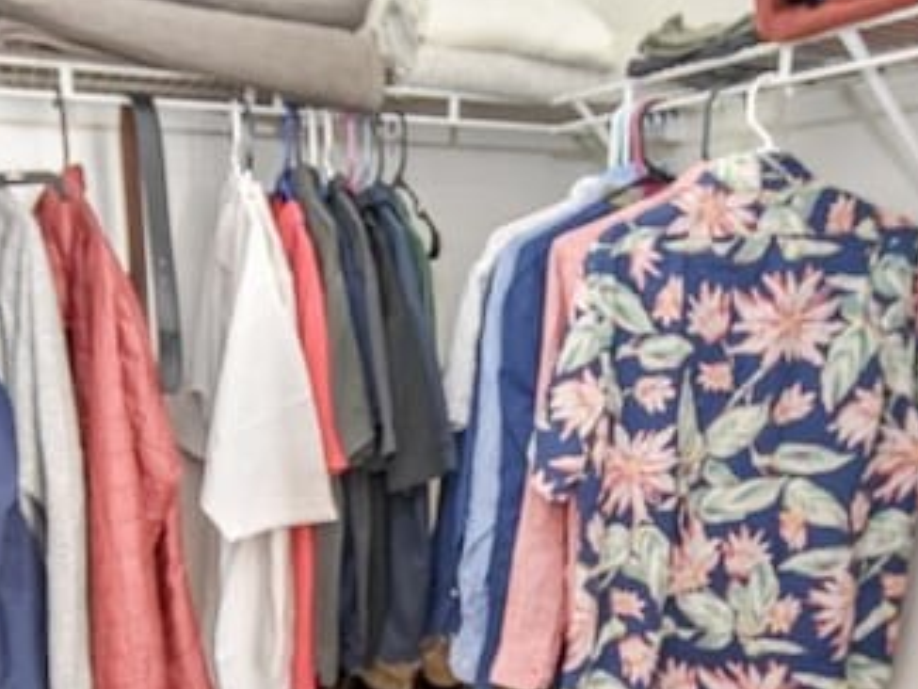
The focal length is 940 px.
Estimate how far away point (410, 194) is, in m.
1.556
